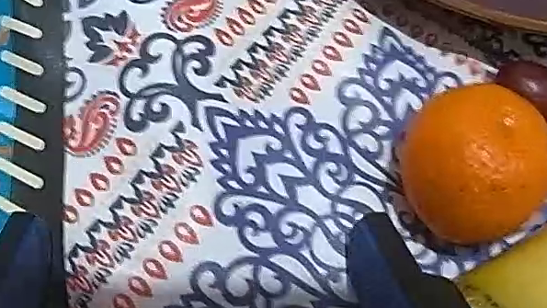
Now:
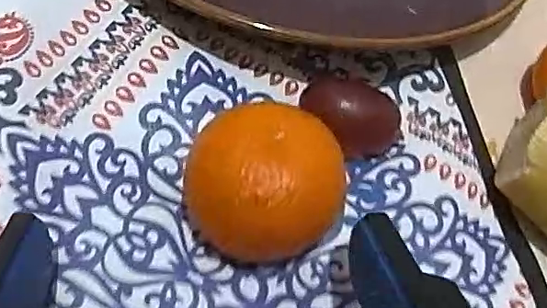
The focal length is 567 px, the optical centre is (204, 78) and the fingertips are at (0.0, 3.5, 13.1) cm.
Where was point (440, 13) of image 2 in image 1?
out of view
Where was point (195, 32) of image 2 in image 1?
[381, 6]
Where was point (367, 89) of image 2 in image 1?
out of view
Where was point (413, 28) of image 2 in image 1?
out of view
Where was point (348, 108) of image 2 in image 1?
[536, 92]
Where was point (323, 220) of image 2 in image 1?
[535, 204]
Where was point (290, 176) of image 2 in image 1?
[516, 159]
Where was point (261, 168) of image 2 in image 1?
[493, 149]
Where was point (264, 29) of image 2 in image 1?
[459, 7]
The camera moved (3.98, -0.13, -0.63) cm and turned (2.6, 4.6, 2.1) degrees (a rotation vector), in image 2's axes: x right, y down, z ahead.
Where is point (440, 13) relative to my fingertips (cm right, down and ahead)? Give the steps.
In image 1: out of view, so can't triangulate
Depth ≈ 16.3 cm
Right of the camera ≈ 7.3 cm
Down from the camera ≈ -2.0 cm
Offset = (right, down, depth) - fingertips = (7.3, -2.0, 16.3) - (0.0, 3.5, 13.1) = (7.3, -5.5, 3.2) cm
If I closed now, would that point be between the fingertips? no
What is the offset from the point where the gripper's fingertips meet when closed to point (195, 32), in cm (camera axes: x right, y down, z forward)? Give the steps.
In image 1: (381, 6)
Lens distortion: small
With the camera's turn undone = (381, 6) rotated by (-2.6, -4.6, -2.1) degrees = (329, 28)
Shift in x = 329 - 195 = 134 px
Pixels from centre = 329 - 204 = 125 px
Depth = (focal length · move right - pixels from centre · move ahead) / shift = (567 · 3.98 - 125 · (-0.63)) / 134 = (2256.66 - (-78.75)) / 134 = 2335.41 / 134 = 17.4 cm
Right of the camera = (x - centre x) · depth / focal length = (195 - 204) · 17.4 / 567 = -0.3 cm
Down from the camera = (y - centre y) · depth / focal length = (32 - 78) · 17.4 / 567 = -1.4 cm
Offset = (right, down, depth) - fingertips = (-0.3, -1.4, 17.4) - (0.0, 3.5, 13.1) = (-0.3, -4.9, 4.3) cm
If I closed now, would that point be between the fingertips? no
